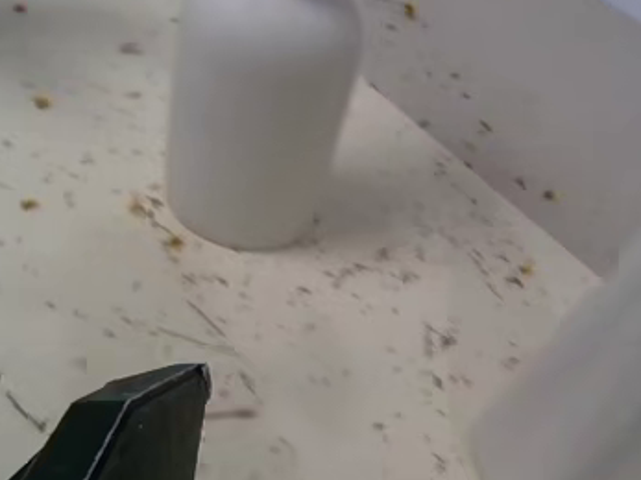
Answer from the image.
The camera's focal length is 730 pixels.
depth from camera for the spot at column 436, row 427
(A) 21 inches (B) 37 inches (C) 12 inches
C
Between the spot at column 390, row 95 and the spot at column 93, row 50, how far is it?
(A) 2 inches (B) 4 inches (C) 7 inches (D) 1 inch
C
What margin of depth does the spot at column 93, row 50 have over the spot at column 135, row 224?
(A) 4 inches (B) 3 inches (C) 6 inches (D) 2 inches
A
